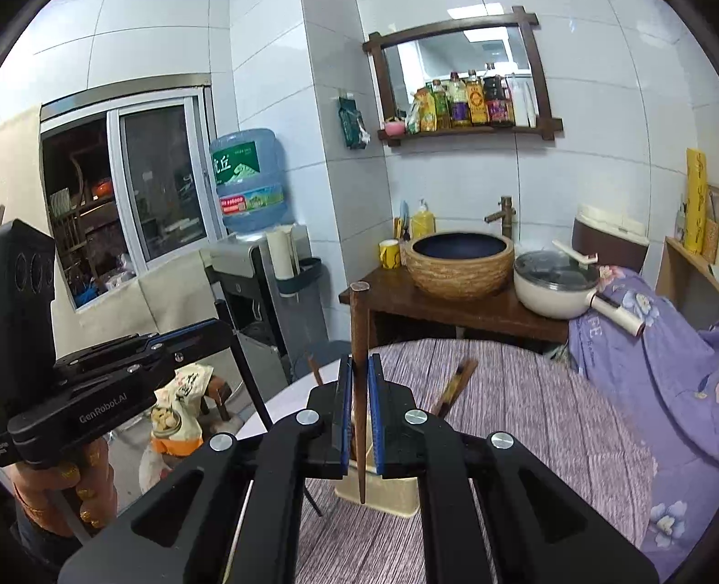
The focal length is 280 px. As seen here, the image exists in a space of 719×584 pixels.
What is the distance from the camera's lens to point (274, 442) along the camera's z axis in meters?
0.07

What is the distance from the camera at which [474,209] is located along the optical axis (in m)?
1.07

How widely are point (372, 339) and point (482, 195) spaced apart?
0.73 metres

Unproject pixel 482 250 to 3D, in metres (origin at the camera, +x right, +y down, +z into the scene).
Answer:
(0.466, -0.156, 0.987)

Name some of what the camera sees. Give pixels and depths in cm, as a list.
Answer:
- beige utensil box [395,497]: 28.3 cm
- brown wooden chopstick [358,324]: 11.7 cm

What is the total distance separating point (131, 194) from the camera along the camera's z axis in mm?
780

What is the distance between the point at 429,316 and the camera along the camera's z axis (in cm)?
86.1

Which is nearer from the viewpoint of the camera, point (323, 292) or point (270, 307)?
point (270, 307)

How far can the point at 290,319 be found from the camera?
1.09 metres

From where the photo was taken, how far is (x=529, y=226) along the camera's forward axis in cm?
96.1

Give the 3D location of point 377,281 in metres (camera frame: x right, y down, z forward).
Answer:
(0.071, -0.043, 1.113)

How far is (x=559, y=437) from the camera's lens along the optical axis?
1.158 ft

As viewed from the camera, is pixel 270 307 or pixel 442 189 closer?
pixel 270 307

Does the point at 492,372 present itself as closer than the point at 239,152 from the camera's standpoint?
Yes

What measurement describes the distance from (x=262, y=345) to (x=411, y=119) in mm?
1104

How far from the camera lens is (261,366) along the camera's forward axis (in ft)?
4.00

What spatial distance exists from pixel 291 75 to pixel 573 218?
1.21 metres

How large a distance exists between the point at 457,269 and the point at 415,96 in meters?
0.73
